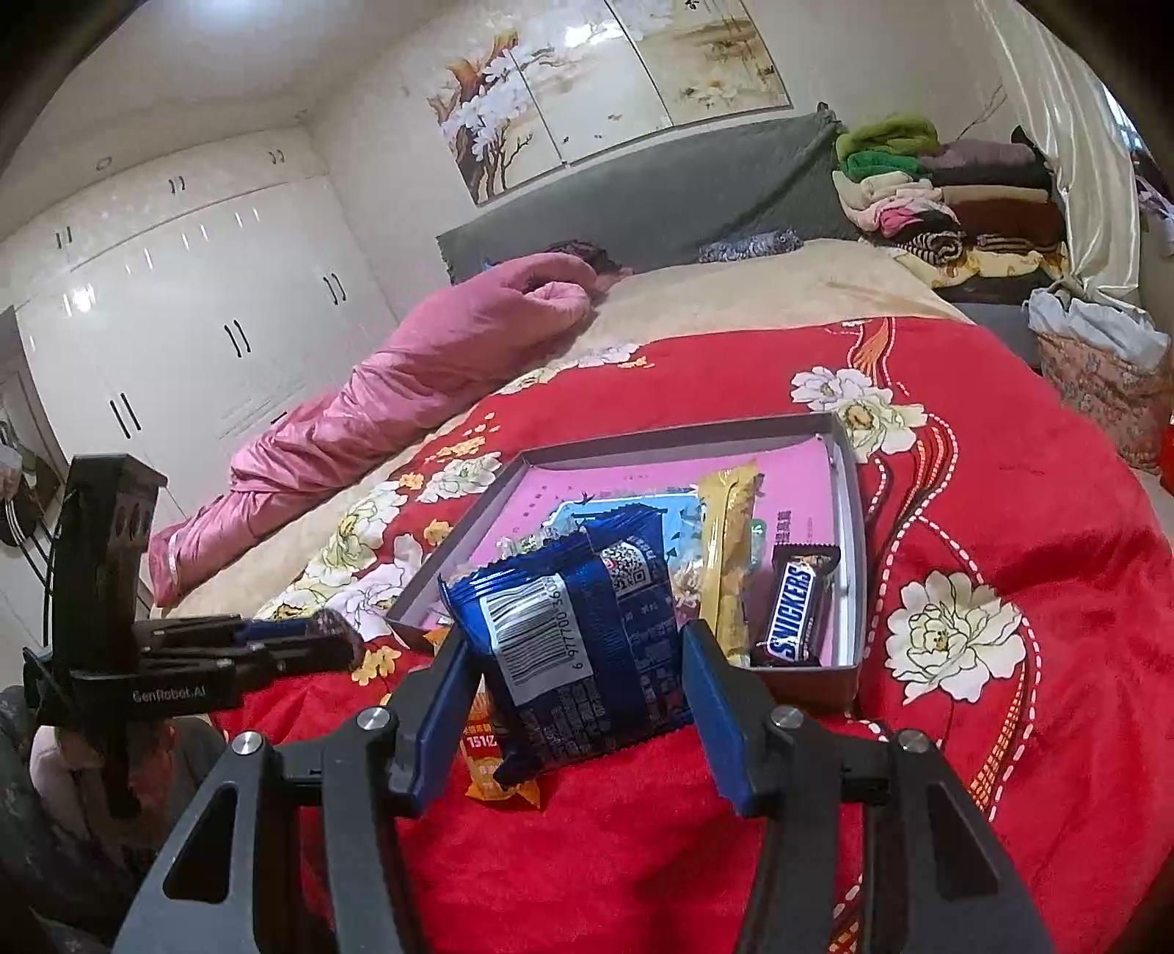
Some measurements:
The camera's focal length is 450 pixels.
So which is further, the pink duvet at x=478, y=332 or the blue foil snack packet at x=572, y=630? The pink duvet
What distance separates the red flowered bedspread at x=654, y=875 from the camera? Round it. 14 centimetres
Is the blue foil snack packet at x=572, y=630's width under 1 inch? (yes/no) No
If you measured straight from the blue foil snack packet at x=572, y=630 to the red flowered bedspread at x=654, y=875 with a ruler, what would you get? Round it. 13 centimetres
